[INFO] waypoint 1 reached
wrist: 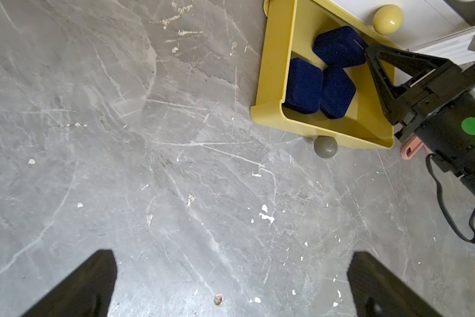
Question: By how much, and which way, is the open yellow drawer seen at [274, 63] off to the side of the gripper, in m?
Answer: right 0.052

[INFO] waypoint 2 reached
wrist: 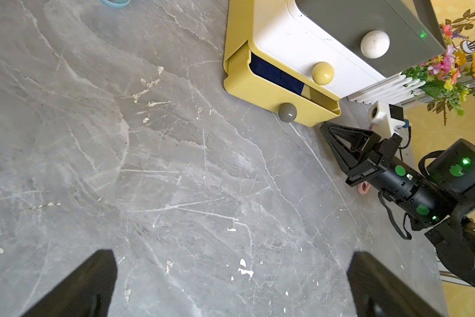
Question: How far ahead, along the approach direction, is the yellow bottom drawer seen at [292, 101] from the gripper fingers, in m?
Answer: 0.283

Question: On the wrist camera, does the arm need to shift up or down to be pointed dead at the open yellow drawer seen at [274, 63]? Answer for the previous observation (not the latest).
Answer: up

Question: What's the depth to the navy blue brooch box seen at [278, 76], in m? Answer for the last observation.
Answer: 0.353

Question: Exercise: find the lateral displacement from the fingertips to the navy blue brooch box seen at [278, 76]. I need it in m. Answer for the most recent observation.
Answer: right 0.071

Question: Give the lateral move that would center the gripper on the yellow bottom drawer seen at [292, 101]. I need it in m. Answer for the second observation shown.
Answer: right 0.097

